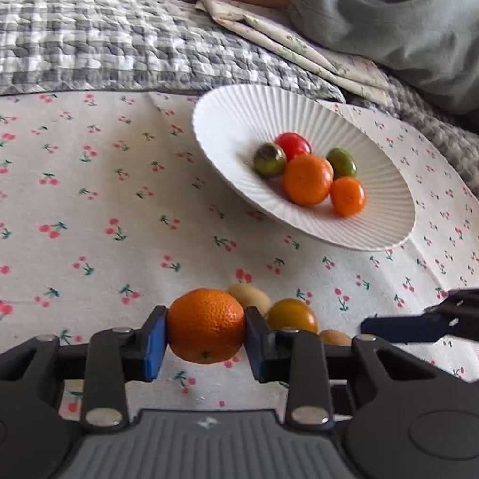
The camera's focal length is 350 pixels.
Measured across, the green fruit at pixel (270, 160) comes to 2.7cm.
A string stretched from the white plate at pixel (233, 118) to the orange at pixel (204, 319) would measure 22.7cm.
